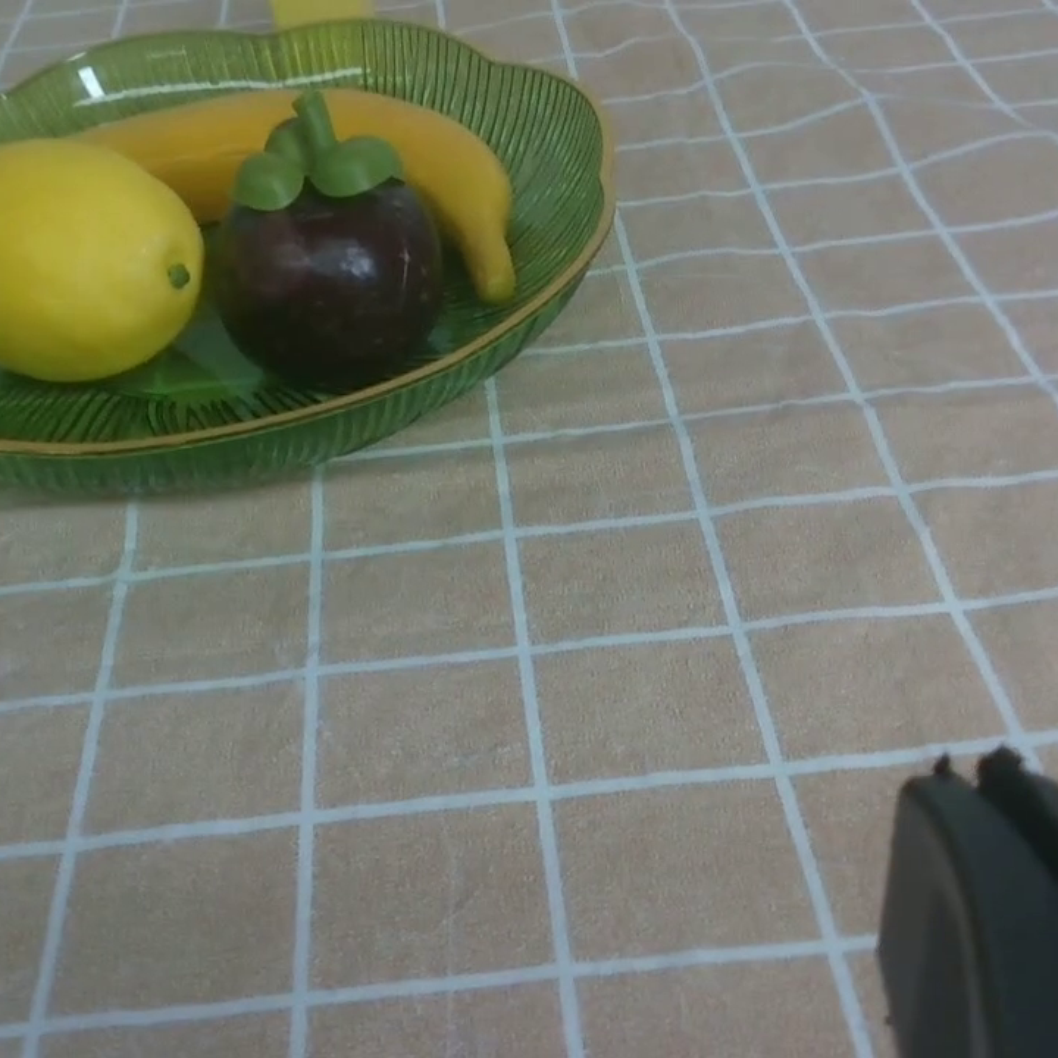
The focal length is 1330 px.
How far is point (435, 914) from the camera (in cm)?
25.2
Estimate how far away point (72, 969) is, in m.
0.251
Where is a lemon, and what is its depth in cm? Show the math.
Pixel: (52, 240)
Edge pixels: (21, 374), (88, 144)
Span in pixels = √((88 − 21)² + (374 − 144)²) = 240 px
Physical span ≈ 6.6 cm
Distance from the camera = focal length × physical span / span in pixels = 1330 × 6.6 / 240 = 36.6 cm
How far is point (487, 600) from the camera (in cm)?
31.3
